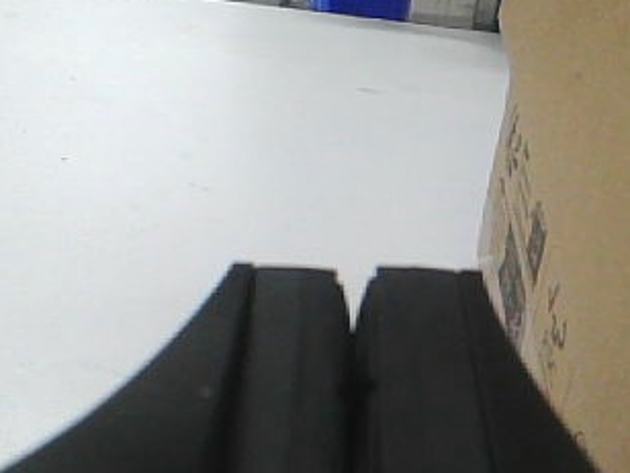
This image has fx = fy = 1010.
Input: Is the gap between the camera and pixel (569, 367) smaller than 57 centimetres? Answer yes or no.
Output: Yes.
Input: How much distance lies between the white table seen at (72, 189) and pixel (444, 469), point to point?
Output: Approximately 41.9 centimetres.
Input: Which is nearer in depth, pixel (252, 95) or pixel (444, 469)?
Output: Pixel (444, 469).
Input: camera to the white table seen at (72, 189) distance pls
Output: Approximately 48.2 centimetres.
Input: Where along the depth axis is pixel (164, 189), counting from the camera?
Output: Approximately 49.2 centimetres.
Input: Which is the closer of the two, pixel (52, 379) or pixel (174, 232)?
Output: Pixel (52, 379).
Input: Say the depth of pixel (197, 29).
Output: Approximately 66.1 centimetres.
